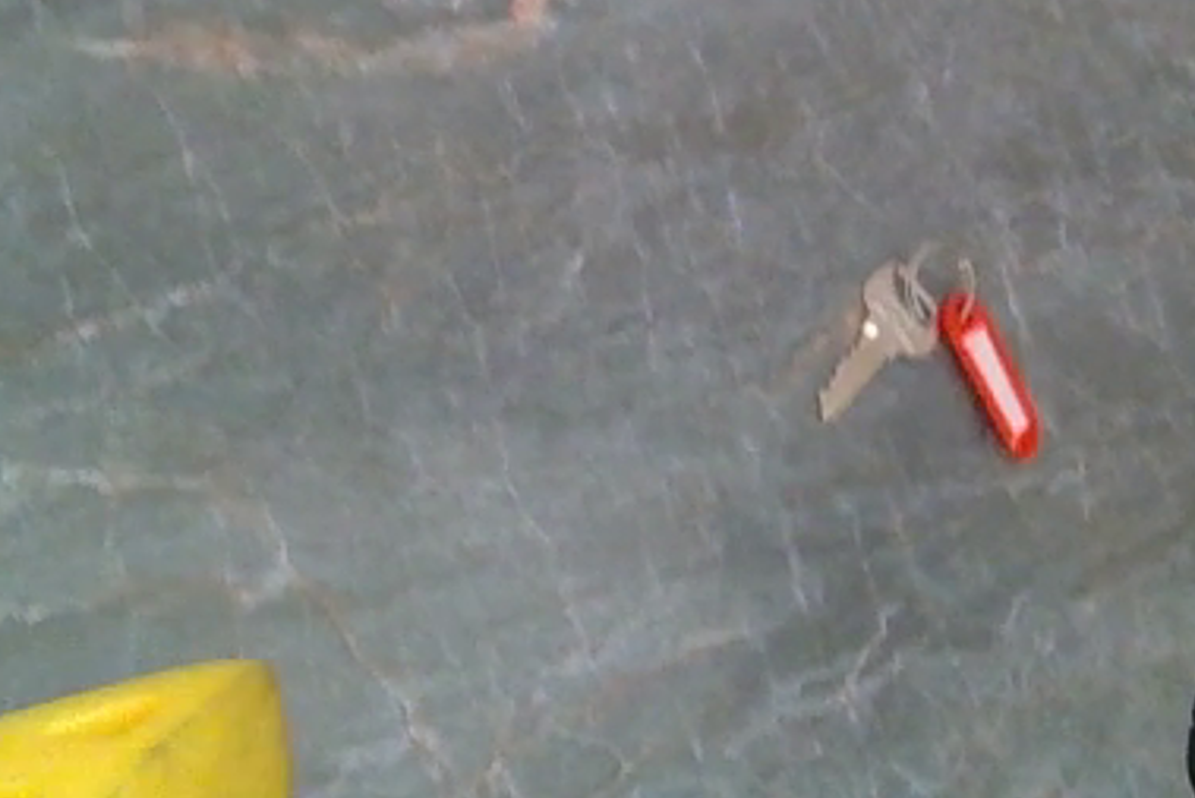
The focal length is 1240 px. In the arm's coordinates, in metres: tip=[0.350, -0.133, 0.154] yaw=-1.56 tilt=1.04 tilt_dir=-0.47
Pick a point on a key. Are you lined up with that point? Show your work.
Key: pixel (874, 342)
Spot straight below the gripper: (201, 767)
Error right in the image ≈ 0.149 m
Error up in the image ≈ 0.103 m
Image right, in the arm's axes = (cos(yaw), sin(yaw)) = (cos(-1.56), sin(-1.56)) = (0.011, -1.000)
Image up, in the arm's axes = (-sin(yaw), cos(yaw)) = (1.000, 0.011)
Move = error right × image right + error up × image up = 0.149 × (0.011, -1.000) + 0.103 × (1.000, 0.011) = (0.105, -0.148) m
Target = tip + move = (0.350, -0.133) + (0.105, -0.148) = (0.455, -0.281) m
Distance to move = √(0.105² + (-0.148)²) = 0.181 m
Lined up (within 0.02 m)? 0.181 ≥ 0.02, so no
